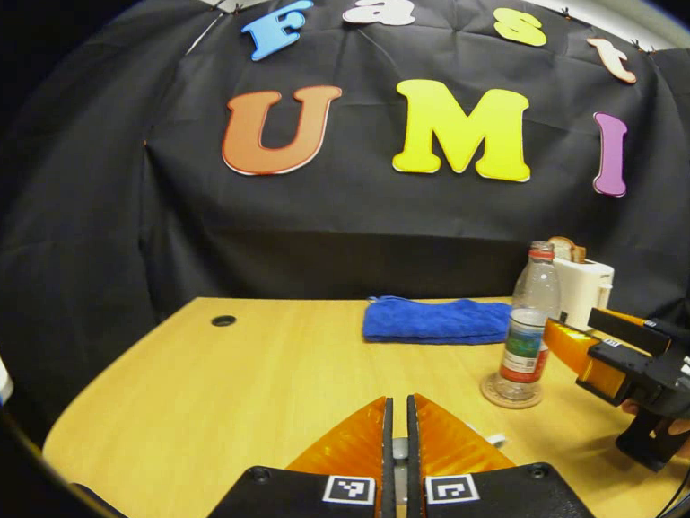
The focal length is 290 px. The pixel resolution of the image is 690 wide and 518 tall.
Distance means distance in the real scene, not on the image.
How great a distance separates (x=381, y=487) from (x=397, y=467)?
1.6 centimetres

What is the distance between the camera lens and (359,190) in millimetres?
644

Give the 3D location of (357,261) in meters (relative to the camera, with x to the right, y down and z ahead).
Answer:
(0.029, 0.007, 0.666)

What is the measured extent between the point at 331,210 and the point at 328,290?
21.5 cm

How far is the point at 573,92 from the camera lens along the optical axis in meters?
0.508

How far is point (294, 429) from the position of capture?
0.839 feet

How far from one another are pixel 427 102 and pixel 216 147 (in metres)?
0.547

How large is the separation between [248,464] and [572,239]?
85.8cm

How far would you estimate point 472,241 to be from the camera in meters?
0.626

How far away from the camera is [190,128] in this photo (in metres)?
0.643

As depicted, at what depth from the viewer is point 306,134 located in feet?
2.131

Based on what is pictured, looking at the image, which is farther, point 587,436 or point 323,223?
point 323,223

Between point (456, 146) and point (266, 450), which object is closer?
point (266, 450)

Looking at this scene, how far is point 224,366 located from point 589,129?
3.481ft

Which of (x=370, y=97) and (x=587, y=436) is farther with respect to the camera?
(x=370, y=97)

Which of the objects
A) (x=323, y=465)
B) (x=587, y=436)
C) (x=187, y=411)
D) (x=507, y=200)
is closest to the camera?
(x=323, y=465)

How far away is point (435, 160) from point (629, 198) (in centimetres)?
62.9

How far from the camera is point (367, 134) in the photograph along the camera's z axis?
634 mm

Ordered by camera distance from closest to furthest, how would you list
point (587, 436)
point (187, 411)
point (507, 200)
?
1. point (587, 436)
2. point (187, 411)
3. point (507, 200)

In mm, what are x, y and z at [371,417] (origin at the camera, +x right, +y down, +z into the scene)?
(9, 81, 111)

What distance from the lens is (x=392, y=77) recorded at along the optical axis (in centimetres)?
60.3

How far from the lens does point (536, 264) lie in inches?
10.09

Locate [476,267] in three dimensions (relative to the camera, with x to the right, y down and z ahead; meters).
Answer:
(0.317, 0.019, 0.641)
